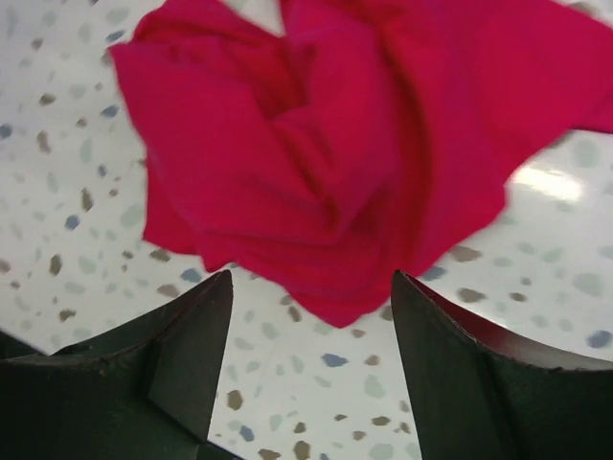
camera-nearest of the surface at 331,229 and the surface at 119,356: surface at 119,356
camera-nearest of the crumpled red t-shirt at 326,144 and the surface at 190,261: crumpled red t-shirt at 326,144
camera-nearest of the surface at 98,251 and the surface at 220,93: surface at 220,93
